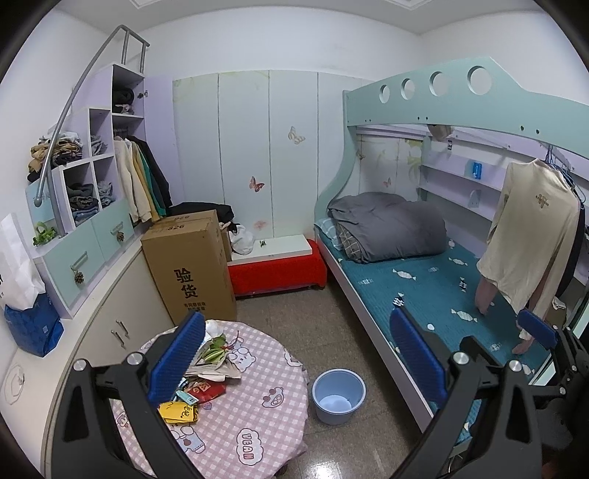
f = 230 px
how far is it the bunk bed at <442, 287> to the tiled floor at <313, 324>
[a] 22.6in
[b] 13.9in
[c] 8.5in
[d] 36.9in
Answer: d
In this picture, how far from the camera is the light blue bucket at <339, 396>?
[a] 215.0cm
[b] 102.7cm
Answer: b
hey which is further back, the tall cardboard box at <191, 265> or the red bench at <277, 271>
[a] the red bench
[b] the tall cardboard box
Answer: a
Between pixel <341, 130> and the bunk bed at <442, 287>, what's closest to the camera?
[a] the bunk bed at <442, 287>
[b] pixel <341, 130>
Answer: a
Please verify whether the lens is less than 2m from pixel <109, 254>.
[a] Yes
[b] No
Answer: a
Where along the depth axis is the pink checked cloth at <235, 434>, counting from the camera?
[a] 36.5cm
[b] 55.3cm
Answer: a
